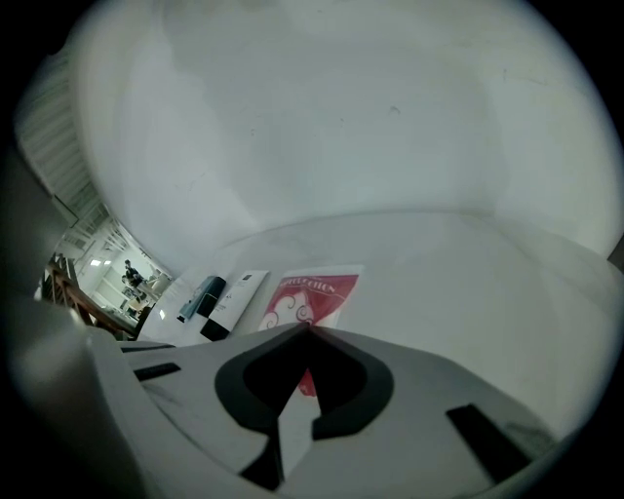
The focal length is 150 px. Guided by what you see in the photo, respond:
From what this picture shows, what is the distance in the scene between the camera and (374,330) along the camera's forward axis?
0.103 meters

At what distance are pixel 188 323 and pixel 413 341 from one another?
0.348 m

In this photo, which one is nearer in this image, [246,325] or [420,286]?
[420,286]

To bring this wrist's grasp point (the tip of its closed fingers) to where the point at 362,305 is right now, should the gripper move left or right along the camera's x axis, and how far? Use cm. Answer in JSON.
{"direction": "right", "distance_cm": 5.2}

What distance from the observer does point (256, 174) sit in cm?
22.2

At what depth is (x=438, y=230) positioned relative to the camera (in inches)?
5.30

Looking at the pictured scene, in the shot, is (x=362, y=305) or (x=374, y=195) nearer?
(x=362, y=305)

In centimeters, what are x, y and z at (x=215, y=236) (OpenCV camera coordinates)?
(-29.1, -4.0, 40.1)

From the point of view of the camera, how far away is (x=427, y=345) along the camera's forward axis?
0.077 m

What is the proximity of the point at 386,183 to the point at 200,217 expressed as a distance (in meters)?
0.463

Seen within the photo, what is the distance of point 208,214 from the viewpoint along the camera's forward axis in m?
0.343

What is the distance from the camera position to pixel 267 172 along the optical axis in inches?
8.40

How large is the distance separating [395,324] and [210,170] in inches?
14.67

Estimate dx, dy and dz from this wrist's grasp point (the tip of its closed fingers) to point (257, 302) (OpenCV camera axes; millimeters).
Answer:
(-63, 17, 73)

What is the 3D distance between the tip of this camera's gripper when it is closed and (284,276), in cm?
9.0

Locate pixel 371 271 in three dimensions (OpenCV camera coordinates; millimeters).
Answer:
(61, 22, 140)

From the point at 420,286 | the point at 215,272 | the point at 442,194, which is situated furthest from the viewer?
the point at 215,272

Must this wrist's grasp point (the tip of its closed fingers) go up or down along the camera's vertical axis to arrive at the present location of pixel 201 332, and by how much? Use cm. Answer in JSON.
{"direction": "down", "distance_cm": 4.9}

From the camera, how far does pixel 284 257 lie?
220mm

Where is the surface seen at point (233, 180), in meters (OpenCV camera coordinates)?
(-0.147, -0.130, 0.244)

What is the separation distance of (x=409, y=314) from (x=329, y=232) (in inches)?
5.81

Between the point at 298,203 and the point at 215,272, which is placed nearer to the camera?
the point at 298,203

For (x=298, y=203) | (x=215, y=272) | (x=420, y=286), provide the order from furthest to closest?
1. (x=215, y=272)
2. (x=298, y=203)
3. (x=420, y=286)

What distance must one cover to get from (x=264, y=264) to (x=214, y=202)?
22.0 cm

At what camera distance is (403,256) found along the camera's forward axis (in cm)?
13.5

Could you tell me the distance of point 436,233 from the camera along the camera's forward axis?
134 mm

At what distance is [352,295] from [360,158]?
159mm
